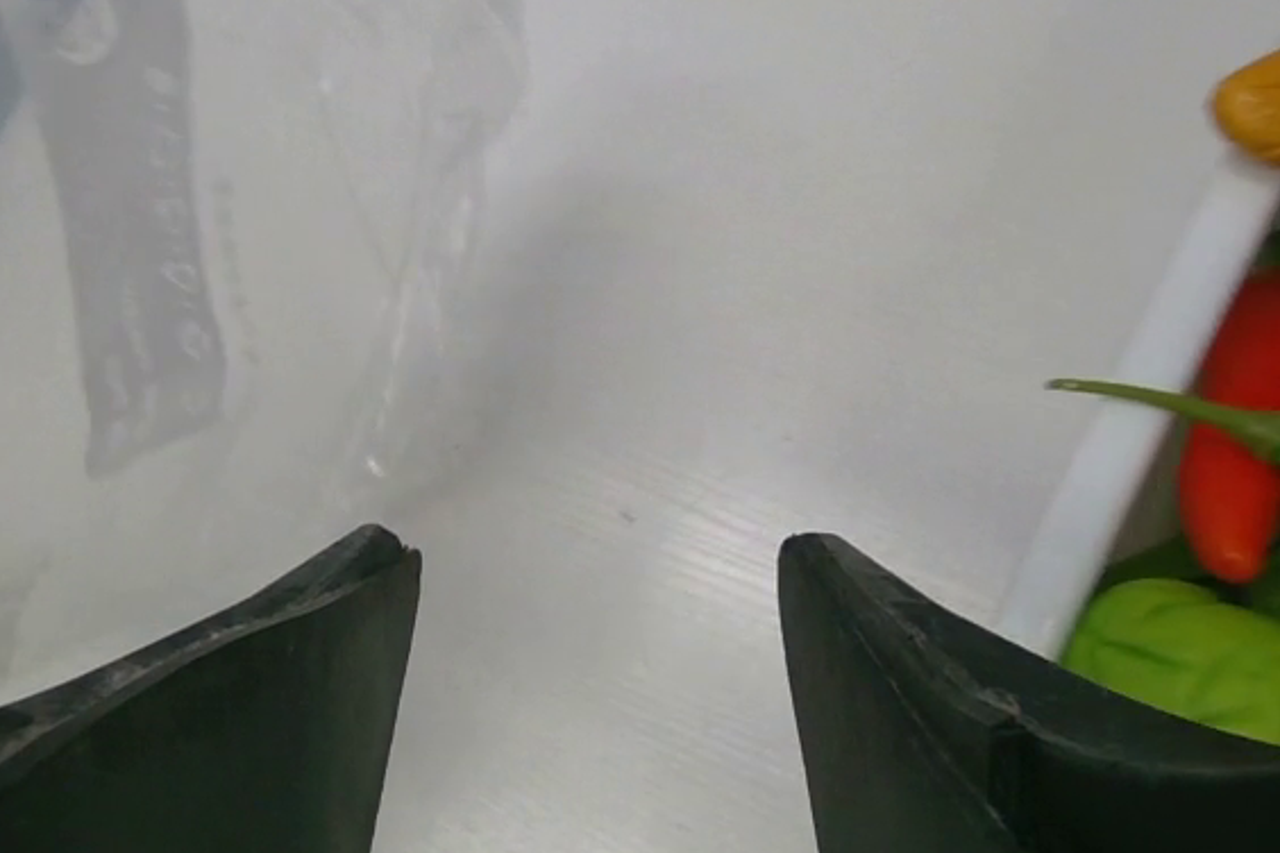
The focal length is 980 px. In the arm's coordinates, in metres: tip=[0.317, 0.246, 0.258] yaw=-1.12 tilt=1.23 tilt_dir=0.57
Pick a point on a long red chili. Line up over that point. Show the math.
Long red chili: pixel (1262, 373)
Going straight down, the gripper lands at: (808, 679)
Gap right in the picture ≈ 0.137 m
Gap up in the picture ≈ 0.066 m
Picture right, in the arm's axes = (cos(yaw), sin(yaw)) = (cos(-1.12), sin(-1.12)) = (0.436, -0.900)
Picture up, in the arm's axes = (-sin(yaw), cos(yaw)) = (0.900, 0.436)
Move = gap right × picture right + gap up × picture up = 0.137 × (0.436, -0.900) + 0.066 × (0.900, 0.436) = (0.119, -0.095) m
Target = tip + move = (0.317, 0.246) + (0.119, -0.095) = (0.436, 0.151) m
Distance to move = √(0.119² + (-0.095)²) = 0.152 m
Lined up before the move (within 0.02 m)? 0.152 ≥ 0.02, so no
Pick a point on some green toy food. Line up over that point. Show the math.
Green toy food: pixel (1167, 645)
Going straight down, the gripper lands at: (808, 679)
Gap right in the picture ≈ 0.095 m
Gap up in the picture ≈ -0.008 m (measured parallel to the ground, though from here the point appears above the landing spot)
Picture right, in the arm's axes = (cos(yaw), sin(yaw)) = (cos(-1.12), sin(-1.12)) = (0.436, -0.900)
Picture up, in the arm's axes = (-sin(yaw), cos(yaw)) = (0.900, 0.436)
Move = gap right × picture right + gap up × picture up = 0.095 × (0.436, -0.900) + (-0.008) × (0.900, 0.436) = (0.034, -0.089) m
Target = tip + move = (0.317, 0.246) + (0.034, -0.089) = (0.351, 0.157) m
Distance to move = √(0.034² + (-0.089)²) = 0.095 m
Lined up before the move (within 0.02 m)? 0.095 ≥ 0.02, so no
